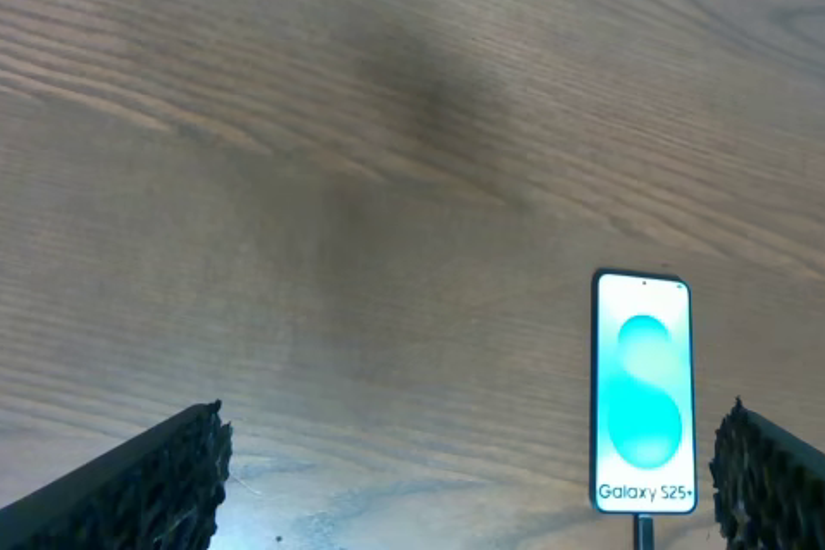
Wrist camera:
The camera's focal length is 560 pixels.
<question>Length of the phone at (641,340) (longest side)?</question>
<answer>approx. 15.8 cm</answer>
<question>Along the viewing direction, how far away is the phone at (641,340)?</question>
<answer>approx. 39.0 cm</answer>
